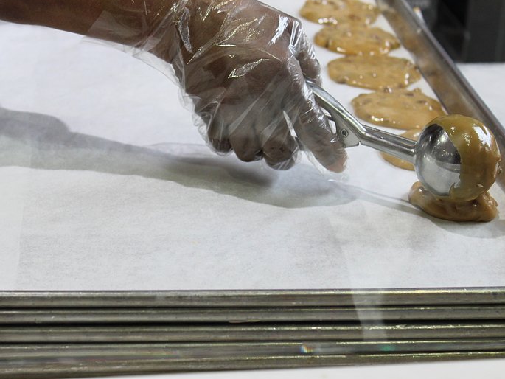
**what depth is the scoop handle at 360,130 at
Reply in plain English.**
The scoop handle at 360,130 sits about 815mm away.

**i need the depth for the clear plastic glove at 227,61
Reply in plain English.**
It's roughly 808mm from the lens.

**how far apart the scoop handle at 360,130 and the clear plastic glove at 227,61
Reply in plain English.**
My estimate is 104mm.

